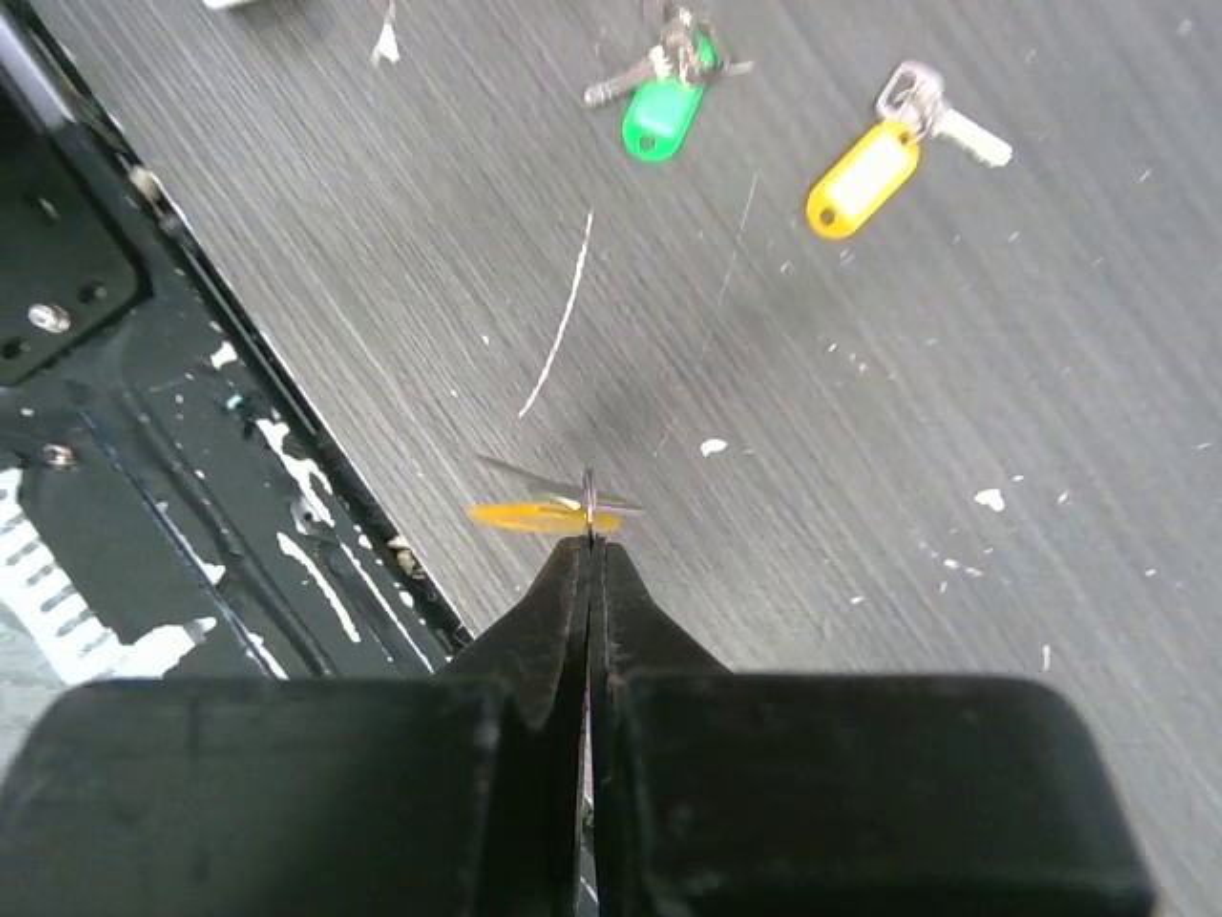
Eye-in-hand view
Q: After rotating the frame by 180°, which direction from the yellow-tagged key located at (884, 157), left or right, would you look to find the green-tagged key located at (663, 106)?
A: Right.
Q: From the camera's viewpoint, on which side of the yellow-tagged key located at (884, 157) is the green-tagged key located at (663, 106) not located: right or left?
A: Right.
